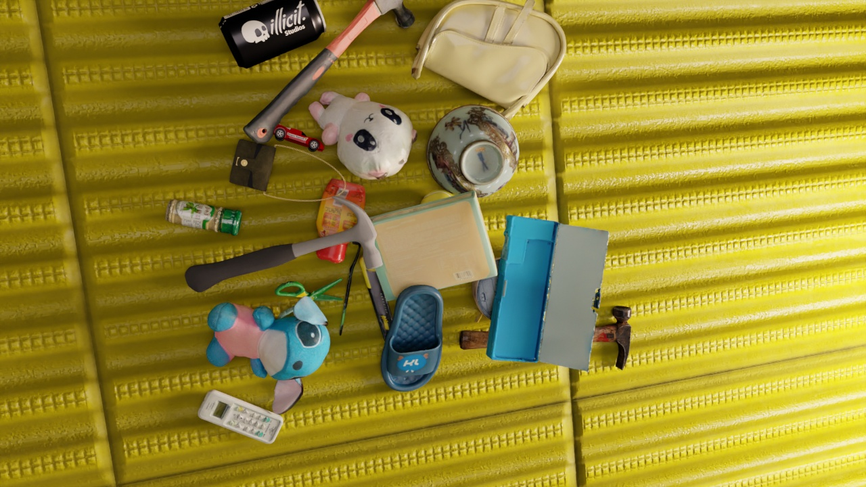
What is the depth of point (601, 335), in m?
1.121
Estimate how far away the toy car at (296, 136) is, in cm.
99.5
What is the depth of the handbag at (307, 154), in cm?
98.4
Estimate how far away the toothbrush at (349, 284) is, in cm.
105.1
